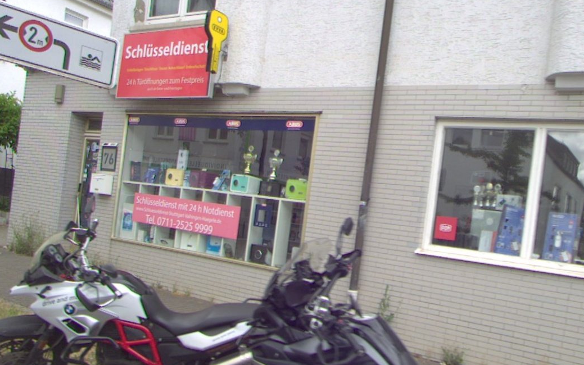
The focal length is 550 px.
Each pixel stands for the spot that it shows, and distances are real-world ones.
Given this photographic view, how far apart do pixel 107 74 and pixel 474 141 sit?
5.51m

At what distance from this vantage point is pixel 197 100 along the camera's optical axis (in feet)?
28.3

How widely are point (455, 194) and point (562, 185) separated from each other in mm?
1870

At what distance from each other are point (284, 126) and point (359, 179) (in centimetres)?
139

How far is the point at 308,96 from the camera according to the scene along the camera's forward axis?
24.4ft

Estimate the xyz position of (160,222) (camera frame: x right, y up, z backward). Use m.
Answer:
(-2.01, -0.61, -8.92)

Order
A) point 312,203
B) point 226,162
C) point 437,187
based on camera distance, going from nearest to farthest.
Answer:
point 437,187 < point 312,203 < point 226,162

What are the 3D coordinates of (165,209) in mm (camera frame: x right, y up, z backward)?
(-1927, -417, -8895)

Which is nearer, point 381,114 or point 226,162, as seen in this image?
point 381,114

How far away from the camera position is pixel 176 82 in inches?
337

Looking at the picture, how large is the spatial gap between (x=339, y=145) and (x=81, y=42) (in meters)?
3.02

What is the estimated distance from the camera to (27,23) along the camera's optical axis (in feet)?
18.5

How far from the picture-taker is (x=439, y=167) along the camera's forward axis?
628 centimetres

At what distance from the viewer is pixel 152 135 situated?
33.8 feet

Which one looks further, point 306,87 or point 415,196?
point 306,87

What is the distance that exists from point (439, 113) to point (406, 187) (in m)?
0.90

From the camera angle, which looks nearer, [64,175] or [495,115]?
[495,115]

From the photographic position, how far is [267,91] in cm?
789

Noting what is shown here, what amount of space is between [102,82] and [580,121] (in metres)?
4.84

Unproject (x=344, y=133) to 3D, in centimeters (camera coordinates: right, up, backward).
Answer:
(68, 58, -699)

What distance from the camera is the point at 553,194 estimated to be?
8470mm

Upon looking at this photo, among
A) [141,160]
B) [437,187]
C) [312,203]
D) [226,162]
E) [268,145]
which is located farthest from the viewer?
[268,145]

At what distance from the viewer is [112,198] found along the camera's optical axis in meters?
9.67
